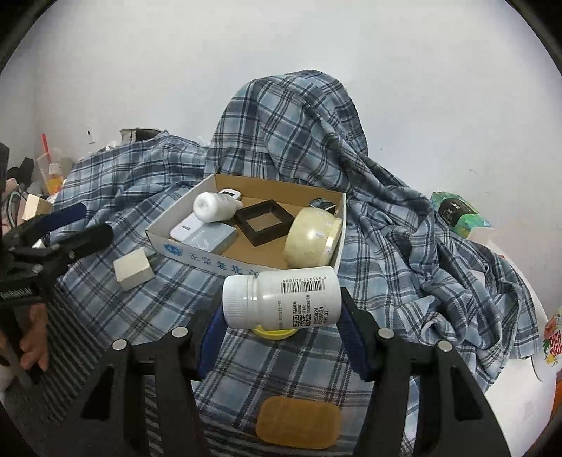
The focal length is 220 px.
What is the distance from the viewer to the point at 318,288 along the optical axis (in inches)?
3.87

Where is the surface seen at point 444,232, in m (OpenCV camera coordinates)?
(0.247, -0.004, 0.255)

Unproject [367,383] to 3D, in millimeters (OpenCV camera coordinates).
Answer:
(75, 126, 142)

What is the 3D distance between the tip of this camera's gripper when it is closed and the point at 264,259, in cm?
14.2

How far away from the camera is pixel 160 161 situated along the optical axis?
39.0 cm

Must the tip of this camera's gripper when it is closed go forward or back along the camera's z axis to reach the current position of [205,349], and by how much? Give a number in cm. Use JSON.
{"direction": "back", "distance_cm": 5.8}

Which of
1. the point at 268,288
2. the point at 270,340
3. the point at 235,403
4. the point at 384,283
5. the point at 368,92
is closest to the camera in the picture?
the point at 268,288

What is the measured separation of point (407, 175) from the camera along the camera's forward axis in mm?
417

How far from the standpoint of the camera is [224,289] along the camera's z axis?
0.327 feet

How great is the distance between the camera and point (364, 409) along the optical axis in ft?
0.40

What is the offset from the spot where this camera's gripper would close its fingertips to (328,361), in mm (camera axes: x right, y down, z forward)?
(43, 75, 37)

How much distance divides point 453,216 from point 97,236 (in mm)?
486

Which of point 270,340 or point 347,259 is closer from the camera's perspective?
point 270,340

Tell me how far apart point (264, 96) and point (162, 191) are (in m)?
0.25

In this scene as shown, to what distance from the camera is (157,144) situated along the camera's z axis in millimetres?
409

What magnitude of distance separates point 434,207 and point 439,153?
0.13m

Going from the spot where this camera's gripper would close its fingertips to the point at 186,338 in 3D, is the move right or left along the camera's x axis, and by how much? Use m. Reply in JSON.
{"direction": "left", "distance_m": 0.036}

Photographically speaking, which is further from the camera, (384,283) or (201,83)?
(201,83)

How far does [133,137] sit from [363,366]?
706mm

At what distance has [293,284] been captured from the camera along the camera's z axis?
10.0cm

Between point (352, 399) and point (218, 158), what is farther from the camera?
point (218, 158)

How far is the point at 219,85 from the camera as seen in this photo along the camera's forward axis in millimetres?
412

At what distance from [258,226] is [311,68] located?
0.35m

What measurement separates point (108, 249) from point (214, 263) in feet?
0.61

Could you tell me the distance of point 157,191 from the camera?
0.37 meters

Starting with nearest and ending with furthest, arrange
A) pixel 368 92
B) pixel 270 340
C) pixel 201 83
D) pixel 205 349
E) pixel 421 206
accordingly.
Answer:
pixel 205 349 < pixel 270 340 < pixel 421 206 < pixel 368 92 < pixel 201 83

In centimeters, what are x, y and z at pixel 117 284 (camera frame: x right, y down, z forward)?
(-20.9, 6.4, 21.7)
